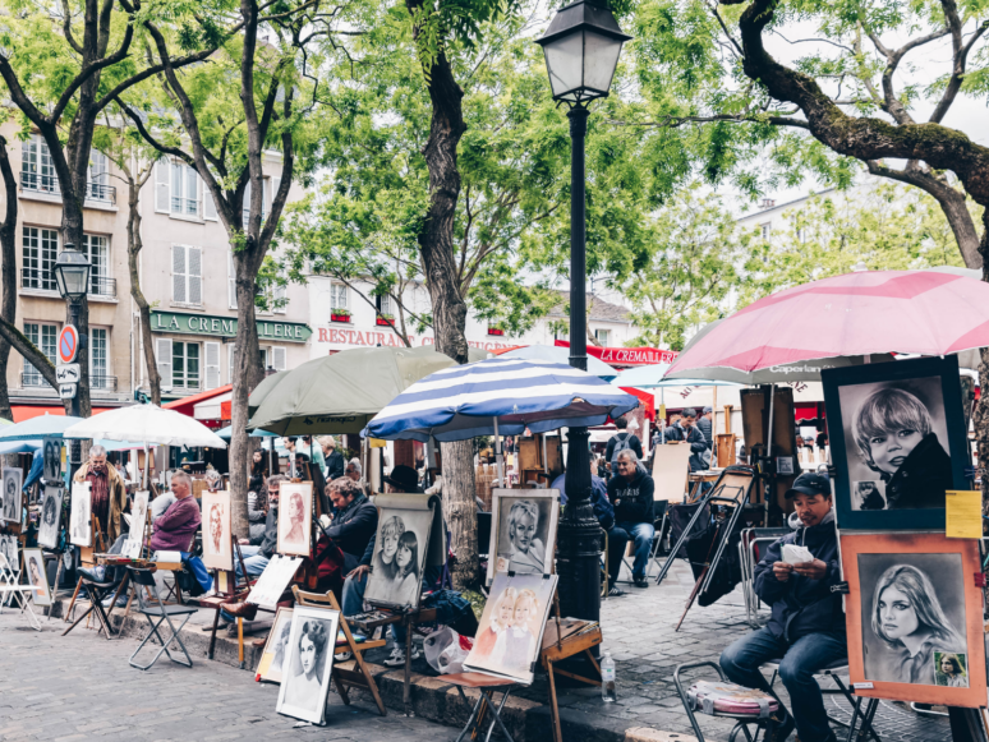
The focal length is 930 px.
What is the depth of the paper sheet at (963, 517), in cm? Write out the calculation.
Opposite edges: (963, 490), (963, 538)
True size: about 21.1 cm
Apparent size = 538 - 490 = 48 px
Depth = focal length * true size / apparent size = 930 * 21.1 / 48 = 408.8 cm
